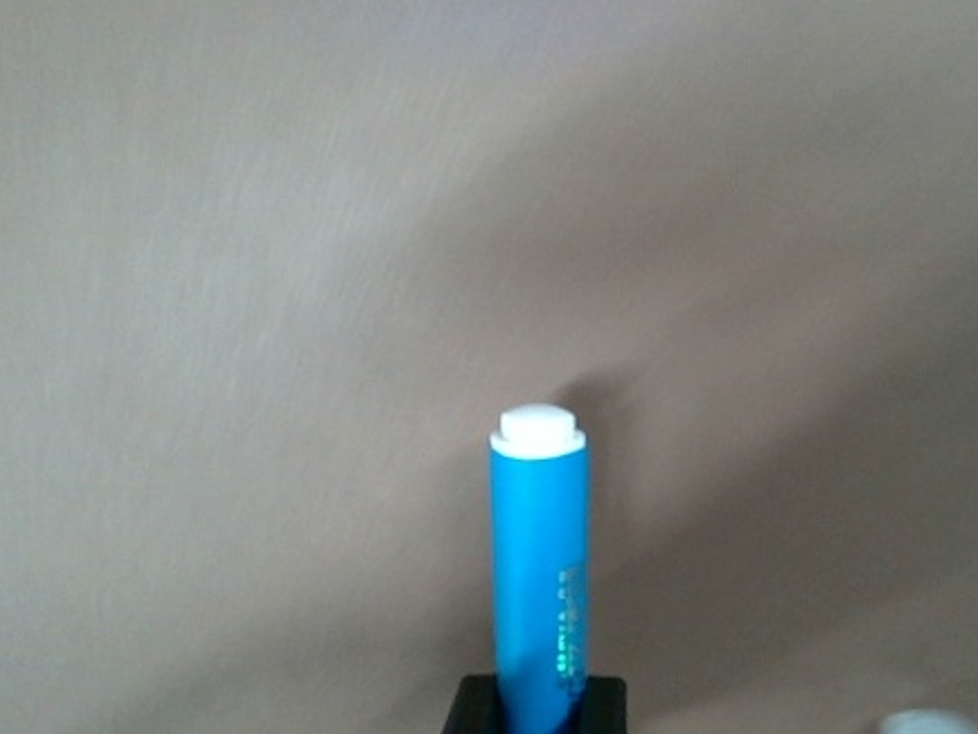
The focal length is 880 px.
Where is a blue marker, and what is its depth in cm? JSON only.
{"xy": [537, 446], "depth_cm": 13.5}
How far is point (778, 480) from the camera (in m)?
0.17
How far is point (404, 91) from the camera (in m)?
0.15
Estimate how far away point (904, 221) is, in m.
0.16
